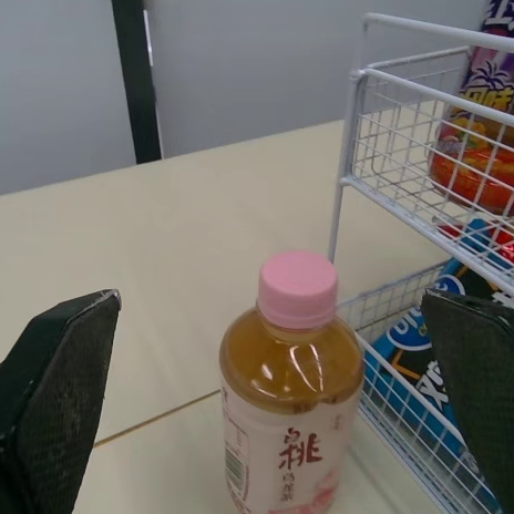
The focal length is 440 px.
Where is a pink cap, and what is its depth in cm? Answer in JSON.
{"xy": [297, 291], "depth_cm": 15.6}
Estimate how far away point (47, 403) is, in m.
0.063
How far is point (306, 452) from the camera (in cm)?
18.6
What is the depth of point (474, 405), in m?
0.080
